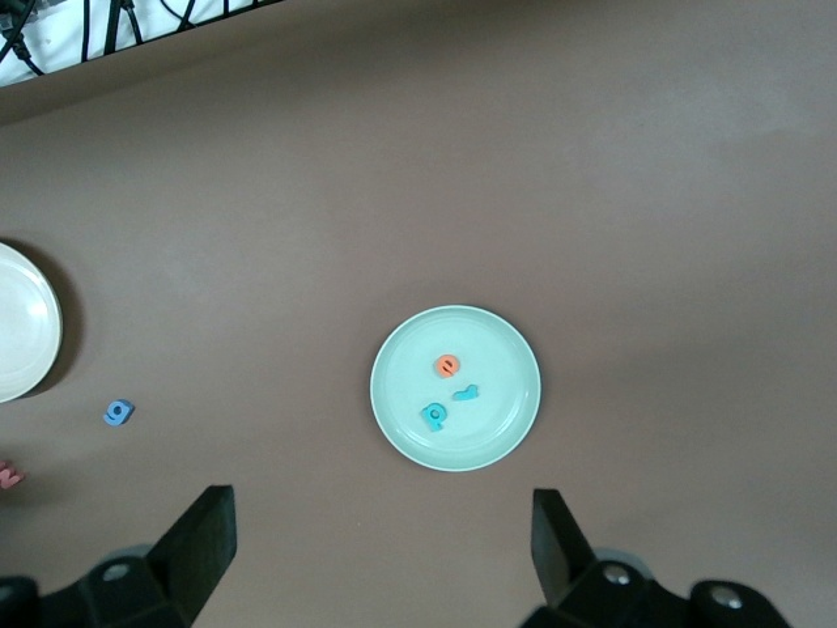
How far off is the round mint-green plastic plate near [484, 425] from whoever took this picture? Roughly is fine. Approx. 24 in
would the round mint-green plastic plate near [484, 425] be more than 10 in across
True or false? False
